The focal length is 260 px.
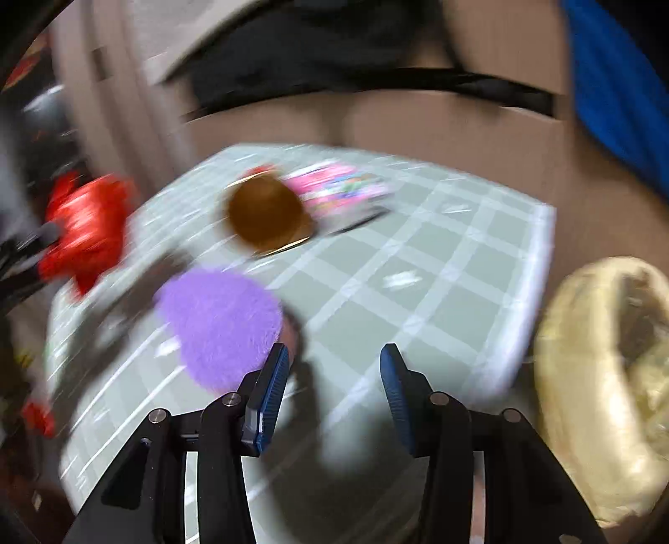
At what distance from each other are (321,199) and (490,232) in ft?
0.492

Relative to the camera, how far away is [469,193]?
0.223m

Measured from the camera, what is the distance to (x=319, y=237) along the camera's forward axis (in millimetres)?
221

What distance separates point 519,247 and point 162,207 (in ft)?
1.671

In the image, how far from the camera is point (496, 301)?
146 mm

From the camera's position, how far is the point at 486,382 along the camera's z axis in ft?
0.380

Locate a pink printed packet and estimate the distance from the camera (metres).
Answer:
(338, 188), 0.223 metres

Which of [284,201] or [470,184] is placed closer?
[284,201]

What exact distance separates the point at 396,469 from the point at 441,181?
0.263 metres

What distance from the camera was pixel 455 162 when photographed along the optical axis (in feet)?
0.815

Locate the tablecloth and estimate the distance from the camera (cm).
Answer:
(439, 271), 17.2 cm

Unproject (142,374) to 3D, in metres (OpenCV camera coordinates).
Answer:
(-0.154, 0.074, 0.155)

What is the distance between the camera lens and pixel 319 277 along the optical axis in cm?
18.9

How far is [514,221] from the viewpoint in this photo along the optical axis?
7.36 inches

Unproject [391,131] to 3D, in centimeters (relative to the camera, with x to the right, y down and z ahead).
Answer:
(7.3, -19.1, 27.8)

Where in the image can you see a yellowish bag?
(601,376)

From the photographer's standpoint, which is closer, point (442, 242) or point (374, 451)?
point (374, 451)

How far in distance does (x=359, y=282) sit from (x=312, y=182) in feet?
0.409

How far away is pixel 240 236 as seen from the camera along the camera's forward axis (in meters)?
0.200

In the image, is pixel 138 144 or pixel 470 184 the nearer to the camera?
pixel 470 184
